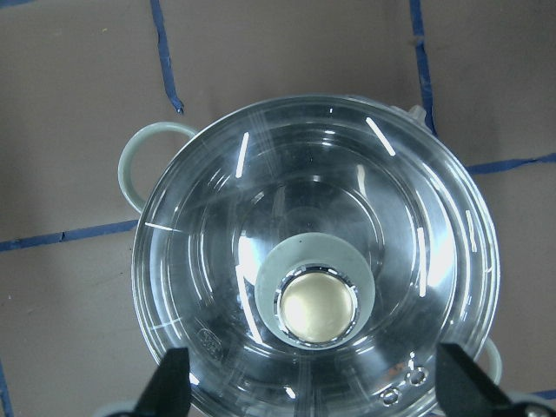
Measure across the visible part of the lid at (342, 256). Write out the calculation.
True size: about 23.7 cm
Edges: (133, 256), (497, 256)
Size in the image = 497 - 133 = 364 px
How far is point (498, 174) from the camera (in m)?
0.39
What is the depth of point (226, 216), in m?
0.33
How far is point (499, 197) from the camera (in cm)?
38.9
